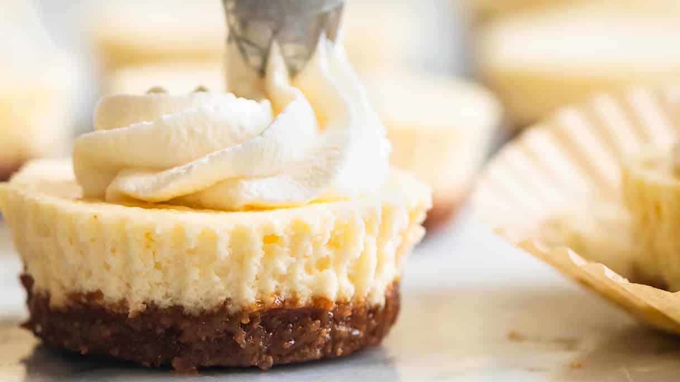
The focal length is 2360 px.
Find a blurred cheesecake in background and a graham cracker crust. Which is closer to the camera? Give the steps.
Blurred cheesecake in background: at (407, 111), depth: about 49.2 cm
Graham cracker crust: at (209, 330), depth: about 35.4 cm
Comparison: 35.4 < 49.2
Answer: graham cracker crust
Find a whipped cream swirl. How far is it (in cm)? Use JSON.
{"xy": [240, 142], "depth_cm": 35.5}
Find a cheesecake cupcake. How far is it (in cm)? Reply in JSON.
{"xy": [218, 226], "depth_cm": 34.6}
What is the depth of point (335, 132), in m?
0.361
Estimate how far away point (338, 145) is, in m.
0.359
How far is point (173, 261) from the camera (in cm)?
34.9
